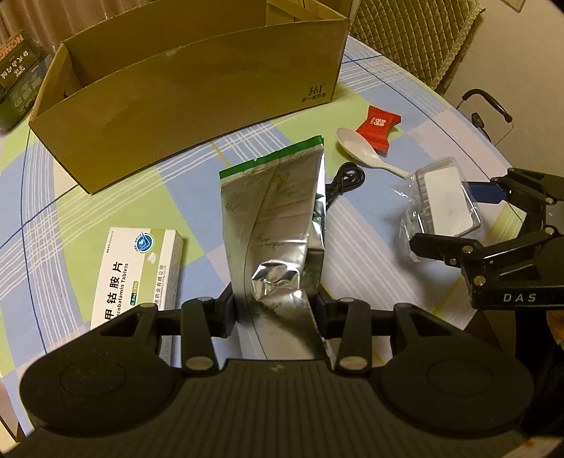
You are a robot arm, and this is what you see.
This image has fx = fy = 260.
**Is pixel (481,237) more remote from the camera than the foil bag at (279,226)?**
yep

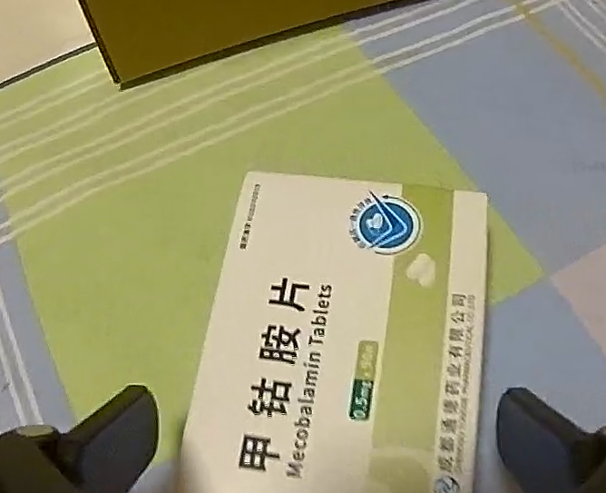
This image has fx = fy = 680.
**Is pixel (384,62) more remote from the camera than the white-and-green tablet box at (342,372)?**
yep

